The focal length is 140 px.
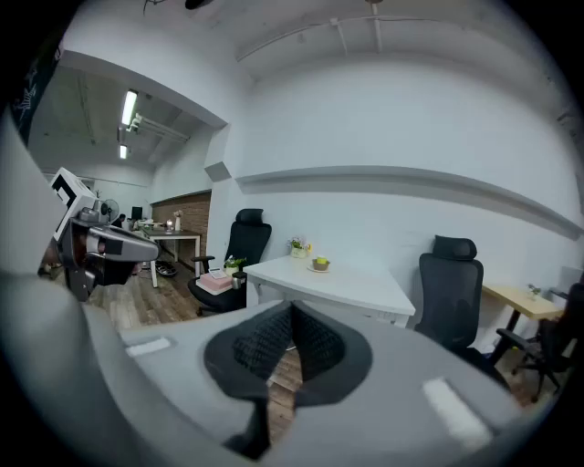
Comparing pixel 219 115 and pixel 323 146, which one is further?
pixel 219 115

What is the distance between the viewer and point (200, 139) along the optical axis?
2068 mm

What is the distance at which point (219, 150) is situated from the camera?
1310 millimetres

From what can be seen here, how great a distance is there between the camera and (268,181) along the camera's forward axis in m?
1.381

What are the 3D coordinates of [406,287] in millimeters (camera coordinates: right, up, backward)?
(841, -409, -809)

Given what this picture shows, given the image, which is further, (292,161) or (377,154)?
(292,161)

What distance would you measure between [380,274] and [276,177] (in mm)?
1205

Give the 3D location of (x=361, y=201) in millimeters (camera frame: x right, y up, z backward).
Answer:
(527, 242, -977)

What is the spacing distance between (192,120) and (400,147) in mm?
4020

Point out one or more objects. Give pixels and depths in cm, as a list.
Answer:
- table (347, 287): 56.2 cm

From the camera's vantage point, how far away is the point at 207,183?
1782mm

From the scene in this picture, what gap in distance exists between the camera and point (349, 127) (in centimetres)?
86.4

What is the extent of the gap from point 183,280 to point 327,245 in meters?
2.233

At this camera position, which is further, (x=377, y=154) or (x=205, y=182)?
(x=205, y=182)

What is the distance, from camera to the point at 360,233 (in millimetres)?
981

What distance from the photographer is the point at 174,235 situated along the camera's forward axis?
1.635 metres

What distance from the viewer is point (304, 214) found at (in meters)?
1.197

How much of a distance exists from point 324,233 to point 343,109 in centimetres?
106.3
